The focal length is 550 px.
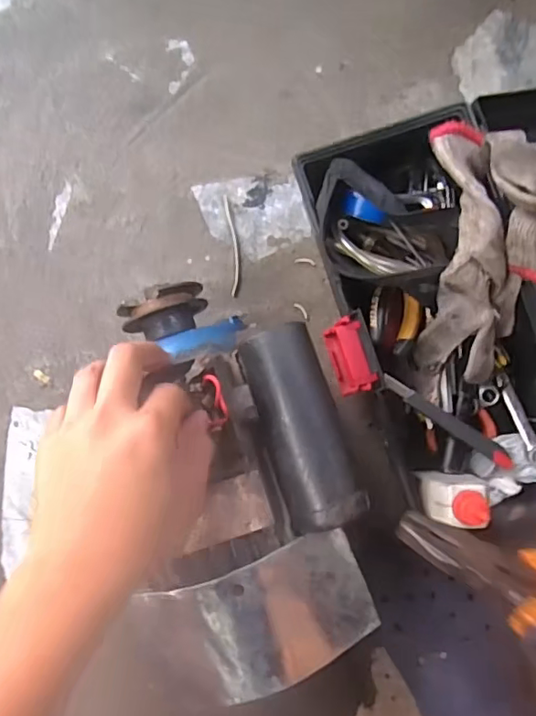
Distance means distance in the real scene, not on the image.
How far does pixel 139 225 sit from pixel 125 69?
0.582 ft

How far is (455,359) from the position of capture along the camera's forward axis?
0.523 metres

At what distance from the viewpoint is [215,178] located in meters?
0.596

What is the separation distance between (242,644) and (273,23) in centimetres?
61.0

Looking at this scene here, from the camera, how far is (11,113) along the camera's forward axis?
1.987 ft

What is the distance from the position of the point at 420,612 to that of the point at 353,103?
0.517 m

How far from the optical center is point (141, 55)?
0.610 m

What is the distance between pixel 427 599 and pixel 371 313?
267 mm

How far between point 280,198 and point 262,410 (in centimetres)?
28.8

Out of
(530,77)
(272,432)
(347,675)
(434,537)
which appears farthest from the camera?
(530,77)

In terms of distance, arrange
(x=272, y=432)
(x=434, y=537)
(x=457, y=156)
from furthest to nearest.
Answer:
(x=457, y=156), (x=272, y=432), (x=434, y=537)

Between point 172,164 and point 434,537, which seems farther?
point 172,164

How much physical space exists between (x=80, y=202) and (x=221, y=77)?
0.206m

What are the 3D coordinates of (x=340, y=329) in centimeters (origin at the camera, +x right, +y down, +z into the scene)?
(6.3, -2.5, 48.1)

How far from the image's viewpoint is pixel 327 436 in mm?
379

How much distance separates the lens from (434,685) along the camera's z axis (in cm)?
48.2

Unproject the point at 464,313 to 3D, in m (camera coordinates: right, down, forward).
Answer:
(0.165, -0.037, 0.464)

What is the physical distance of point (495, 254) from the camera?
441mm

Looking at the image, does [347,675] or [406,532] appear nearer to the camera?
[406,532]

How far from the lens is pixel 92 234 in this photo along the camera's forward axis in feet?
1.947

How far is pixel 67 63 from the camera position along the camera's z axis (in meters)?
0.609

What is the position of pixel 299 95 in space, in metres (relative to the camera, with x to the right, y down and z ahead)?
(0.034, -0.285, 0.599)

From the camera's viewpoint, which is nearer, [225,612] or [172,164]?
[225,612]
